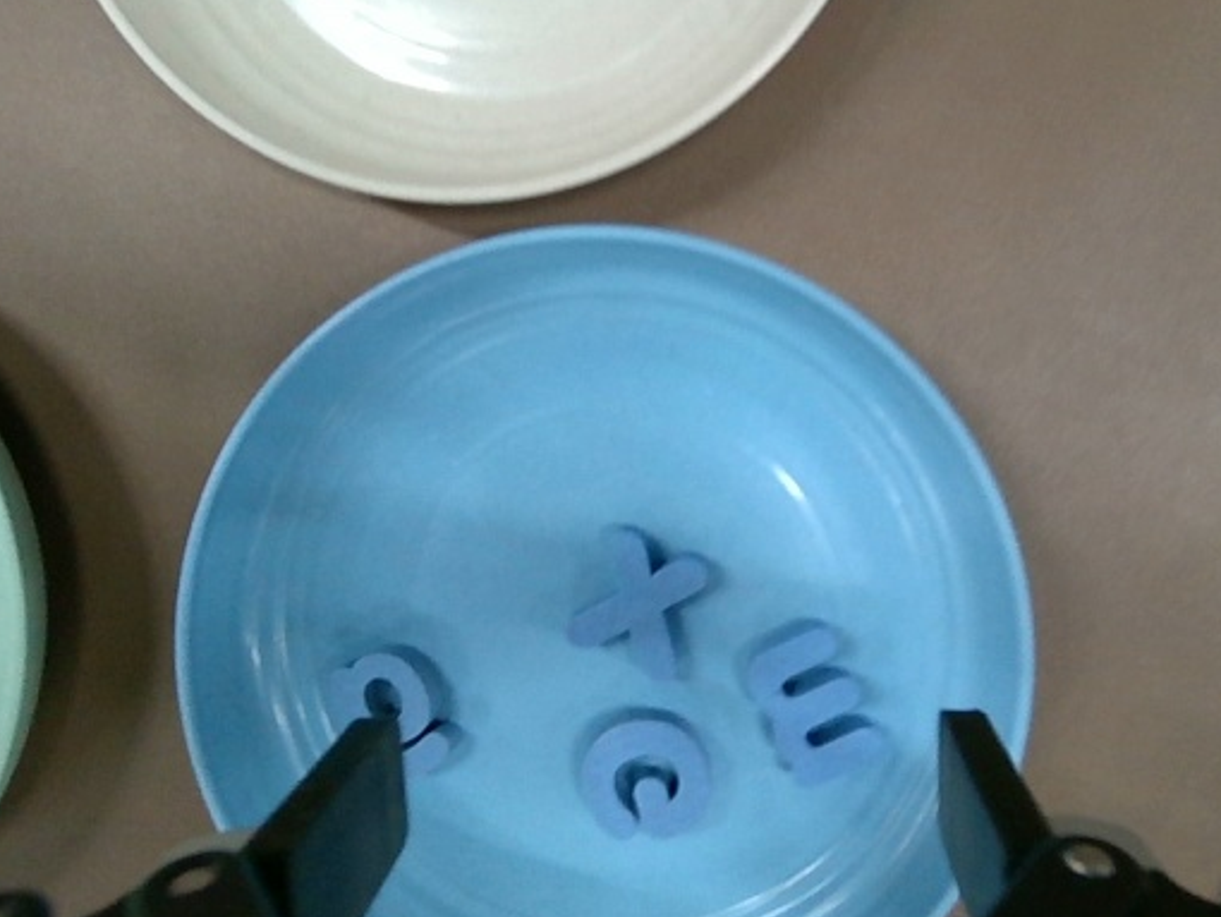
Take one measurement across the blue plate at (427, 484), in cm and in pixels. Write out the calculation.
Actual span ≈ 18.9 cm
Edges: (180, 594), (1025, 594)
Span in the image = 1025 - 180 = 845 px
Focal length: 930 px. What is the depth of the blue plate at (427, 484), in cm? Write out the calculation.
Distance from the camera = focal length × actual span / span in the image = 930 × 18.9 / 845 = 20.8 cm
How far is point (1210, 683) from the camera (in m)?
0.228
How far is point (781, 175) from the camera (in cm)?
22.6
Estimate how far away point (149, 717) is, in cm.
23.8
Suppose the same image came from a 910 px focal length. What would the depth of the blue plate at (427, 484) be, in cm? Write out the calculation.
Distance from the camera = focal length × actual span / span in the image = 910 × 18.9 / 845 = 20.4 cm
